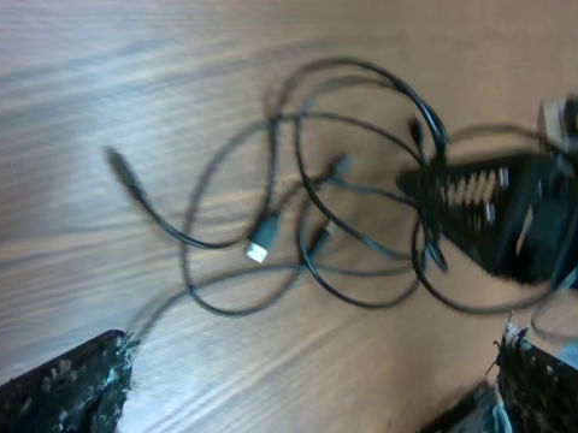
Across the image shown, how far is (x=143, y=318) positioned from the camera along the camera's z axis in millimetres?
316

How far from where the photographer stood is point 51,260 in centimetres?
28.2

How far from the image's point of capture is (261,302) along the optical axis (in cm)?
36.6

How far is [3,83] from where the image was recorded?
25.8 cm

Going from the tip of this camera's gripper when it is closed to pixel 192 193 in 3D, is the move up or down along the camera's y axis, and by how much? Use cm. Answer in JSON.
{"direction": "up", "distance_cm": 5.3}

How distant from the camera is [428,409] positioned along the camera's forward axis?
0.50 meters

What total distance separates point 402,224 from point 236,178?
20.7cm

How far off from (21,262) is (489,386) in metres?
0.60

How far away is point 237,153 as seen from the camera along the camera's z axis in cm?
33.7

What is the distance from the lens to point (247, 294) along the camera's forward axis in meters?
0.36

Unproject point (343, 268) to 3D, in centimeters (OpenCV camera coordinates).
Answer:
(5.8, 5.5, 40.7)

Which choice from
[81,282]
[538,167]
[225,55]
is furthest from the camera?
[225,55]

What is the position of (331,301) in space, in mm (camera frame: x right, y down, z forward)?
(45, 88, 405)

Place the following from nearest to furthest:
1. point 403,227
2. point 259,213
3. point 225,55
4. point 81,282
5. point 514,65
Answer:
point 81,282 → point 225,55 → point 259,213 → point 403,227 → point 514,65

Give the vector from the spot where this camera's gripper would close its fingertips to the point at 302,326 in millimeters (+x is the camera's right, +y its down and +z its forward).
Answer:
(8, 76, 296)

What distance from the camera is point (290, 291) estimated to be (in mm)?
379

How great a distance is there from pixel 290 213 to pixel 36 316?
0.21m

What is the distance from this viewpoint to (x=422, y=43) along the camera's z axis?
424 millimetres

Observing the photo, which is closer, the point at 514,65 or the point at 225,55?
the point at 225,55

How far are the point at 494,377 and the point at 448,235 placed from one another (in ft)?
1.57

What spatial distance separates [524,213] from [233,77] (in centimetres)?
24.2

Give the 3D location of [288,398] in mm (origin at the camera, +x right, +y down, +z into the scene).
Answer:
(0, 184, 393)

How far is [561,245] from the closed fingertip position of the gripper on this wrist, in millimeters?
177

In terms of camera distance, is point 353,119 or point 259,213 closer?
point 259,213

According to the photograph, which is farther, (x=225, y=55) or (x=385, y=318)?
(x=385, y=318)

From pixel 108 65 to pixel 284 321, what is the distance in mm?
260

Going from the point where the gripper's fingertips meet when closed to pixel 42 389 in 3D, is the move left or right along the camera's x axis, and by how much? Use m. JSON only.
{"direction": "left", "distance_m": 0.049}
